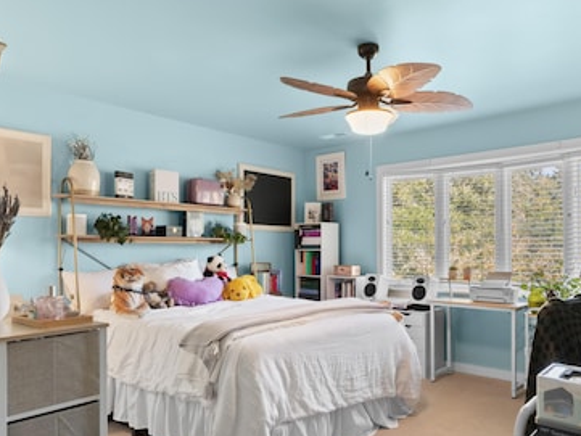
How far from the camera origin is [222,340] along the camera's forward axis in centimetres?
254

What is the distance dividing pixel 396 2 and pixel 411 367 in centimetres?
235

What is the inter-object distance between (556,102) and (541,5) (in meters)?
1.84

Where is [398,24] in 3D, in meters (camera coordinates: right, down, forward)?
(0.59, -1.04, 2.53)

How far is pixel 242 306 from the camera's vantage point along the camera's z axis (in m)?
3.77

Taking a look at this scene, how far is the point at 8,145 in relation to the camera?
366 centimetres

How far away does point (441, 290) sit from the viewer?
4.66 m

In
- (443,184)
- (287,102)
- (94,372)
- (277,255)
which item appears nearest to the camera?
(94,372)

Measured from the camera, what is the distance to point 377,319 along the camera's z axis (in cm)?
325

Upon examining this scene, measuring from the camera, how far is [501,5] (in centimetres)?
229

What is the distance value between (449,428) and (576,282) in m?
1.58

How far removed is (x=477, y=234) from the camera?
14.6ft

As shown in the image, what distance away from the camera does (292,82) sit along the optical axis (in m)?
2.57

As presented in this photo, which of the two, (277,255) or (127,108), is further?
(277,255)

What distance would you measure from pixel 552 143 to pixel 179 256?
358 cm

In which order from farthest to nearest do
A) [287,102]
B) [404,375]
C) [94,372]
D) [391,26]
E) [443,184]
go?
[443,184] > [287,102] > [404,375] > [391,26] > [94,372]

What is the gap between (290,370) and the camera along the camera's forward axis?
2.58 meters

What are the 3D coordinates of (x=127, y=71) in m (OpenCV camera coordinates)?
(-1.11, -1.01, 3.41)

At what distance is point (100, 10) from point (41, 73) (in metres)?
1.26

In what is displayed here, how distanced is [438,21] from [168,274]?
2.92m

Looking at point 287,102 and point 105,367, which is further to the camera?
point 287,102

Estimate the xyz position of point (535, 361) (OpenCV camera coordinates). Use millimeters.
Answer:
(767, 449, 1386)

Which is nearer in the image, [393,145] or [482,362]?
[482,362]
